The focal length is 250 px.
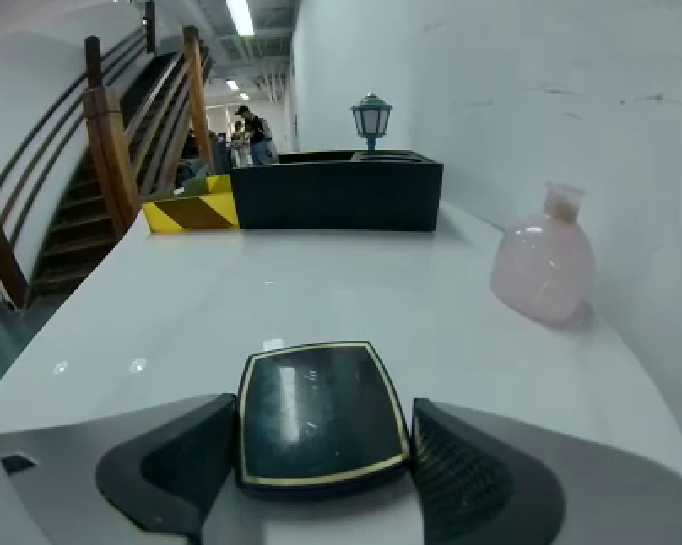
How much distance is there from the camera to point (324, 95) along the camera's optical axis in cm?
128.0

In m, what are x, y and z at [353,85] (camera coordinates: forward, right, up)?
(0.795, 0.051, 0.675)

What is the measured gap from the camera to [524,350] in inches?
5.62

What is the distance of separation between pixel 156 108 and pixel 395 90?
7.039 feet

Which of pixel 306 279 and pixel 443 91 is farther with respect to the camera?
pixel 443 91

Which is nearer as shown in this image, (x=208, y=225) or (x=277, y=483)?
(x=277, y=483)

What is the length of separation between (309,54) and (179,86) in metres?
1.549

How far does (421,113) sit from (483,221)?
265 mm

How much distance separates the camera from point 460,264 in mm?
238

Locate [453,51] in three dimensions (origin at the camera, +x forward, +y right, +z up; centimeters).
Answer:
(31.1, 18.1, 35.0)

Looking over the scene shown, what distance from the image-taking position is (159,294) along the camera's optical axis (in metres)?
0.198

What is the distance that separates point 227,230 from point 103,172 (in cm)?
143.5

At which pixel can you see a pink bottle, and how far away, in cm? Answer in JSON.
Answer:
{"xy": [542, 272], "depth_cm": 15.9}

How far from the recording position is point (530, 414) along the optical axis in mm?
106

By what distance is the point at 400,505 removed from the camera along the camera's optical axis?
7.4 centimetres

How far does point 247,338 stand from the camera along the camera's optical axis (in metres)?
0.156

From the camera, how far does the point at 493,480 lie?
0.146 feet

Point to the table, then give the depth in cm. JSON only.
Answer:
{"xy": [194, 312], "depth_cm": 17.7}

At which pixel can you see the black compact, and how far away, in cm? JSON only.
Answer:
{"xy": [314, 407], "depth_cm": 9.1}

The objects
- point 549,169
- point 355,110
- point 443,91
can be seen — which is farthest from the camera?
point 355,110
